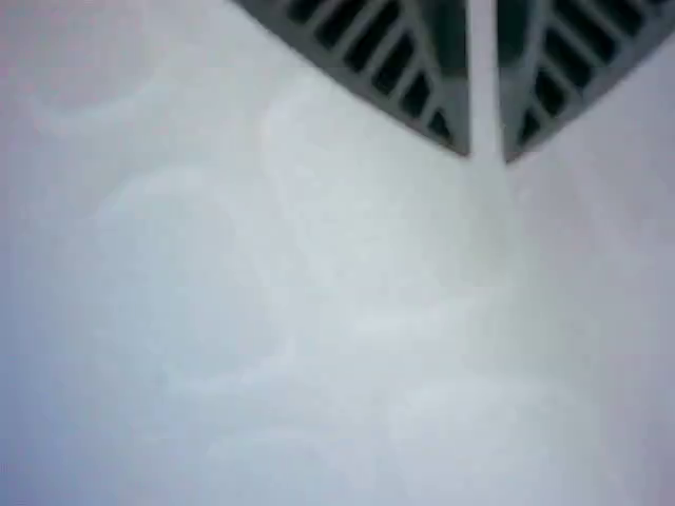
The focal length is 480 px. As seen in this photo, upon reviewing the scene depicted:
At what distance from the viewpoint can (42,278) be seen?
0.136m

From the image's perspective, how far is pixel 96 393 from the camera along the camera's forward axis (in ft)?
0.449

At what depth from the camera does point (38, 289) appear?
0.135 meters

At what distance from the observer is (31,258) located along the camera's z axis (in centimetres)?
13.5

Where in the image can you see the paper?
[265, 317]
